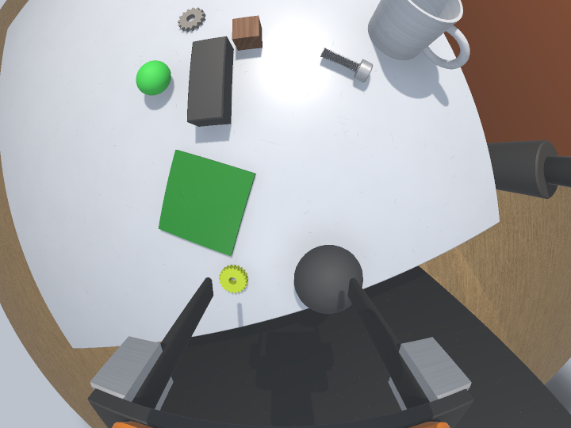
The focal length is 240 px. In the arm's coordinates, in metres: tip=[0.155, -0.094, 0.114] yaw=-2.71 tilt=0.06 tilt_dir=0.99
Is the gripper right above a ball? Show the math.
Ball: at (327, 278)
Spot straight below the gripper: (286, 240)
Error right in the image ≈ 0.036 m
Error up in the image ≈ -0.012 m
Image right, in the arm's axes = (cos(yaw), sin(yaw)) = (cos(-2.71), sin(-2.71)) = (-0.908, -0.418)
Image up, in the arm's axes = (-sin(yaw), cos(yaw)) = (0.418, -0.908)
Move = error right × image right + error up × image up = 0.036 × (-0.908, -0.418) + (-0.012) × (0.418, -0.908) = (-0.038, -0.004) m
New position = tip + move = (0.155, -0.094) + (-0.038, -0.004) = (0.117, -0.098) m
Length of the move = √((-0.038)² + (-0.004)²) = 0.038 m
Lined up (within 0.02 m)? 0.038 ≥ 0.02, so no
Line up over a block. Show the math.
Block: at (210, 82)
Spot straight below the gripper: (286, 240)
Error right in the image ≈ -0.071 m
Error up in the image ≈ 0.157 m
Image right, in the arm's axes = (cos(yaw), sin(yaw)) = (cos(-2.71), sin(-2.71)) = (-0.908, -0.418)
Image up, in the arm's axes = (-sin(yaw), cos(yaw)) = (0.418, -0.908)
Move = error right × image right + error up × image up = -0.071 × (-0.908, -0.418) + 0.157 × (0.418, -0.908) = (0.130, -0.113) m
New position = tip + move = (0.155, -0.094) + (0.130, -0.113) = (0.285, -0.207) m
Length of the move = √(0.130² + (-0.113)²) = 0.172 m
Lined up before the move (within 0.02 m)? 0.172 ≥ 0.02, so no
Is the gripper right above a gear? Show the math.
Gear: at (235, 274)
Spot straight below the gripper: (286, 240)
Error right in the image ≈ -0.053 m
Error up in the image ≈ -0.037 m
Image right, in the arm's axes = (cos(yaw), sin(yaw)) = (cos(-2.71), sin(-2.71)) = (-0.908, -0.418)
Image up, in the arm's axes = (-sin(yaw), cos(yaw)) = (0.418, -0.908)
Move = error right × image right + error up × image up = -0.053 × (-0.908, -0.418) + (-0.037) × (0.418, -0.908) = (0.033, 0.056) m
New position = tip + move = (0.155, -0.094) + (0.033, 0.056) = (0.188, -0.038) m
Length of the move = √(0.033² + 0.056²) = 0.065 m
Lined up (within 0.02 m)? 0.065 ≥ 0.02, so no
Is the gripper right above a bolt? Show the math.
Bolt: at (360, 68)
Spot straight below the gripper: (286, 240)
Error right in the image ≈ 0.070 m
Error up in the image ≈ 0.177 m
Image right, in the arm's axes = (cos(yaw), sin(yaw)) = (cos(-2.71), sin(-2.71)) = (-0.908, -0.418)
Image up, in the arm's axes = (-sin(yaw), cos(yaw)) = (0.418, -0.908)
Move = error right × image right + error up × image up = 0.070 × (-0.908, -0.418) + 0.177 × (0.418, -0.908) = (0.010, -0.190) m
New position = tip + move = (0.155, -0.094) + (0.010, -0.190) = (0.165, -0.284) m
Length of the move = √(0.010² + (-0.190)²) = 0.190 m
Lined up (within 0.02 m)? 0.190 ≥ 0.02, so no
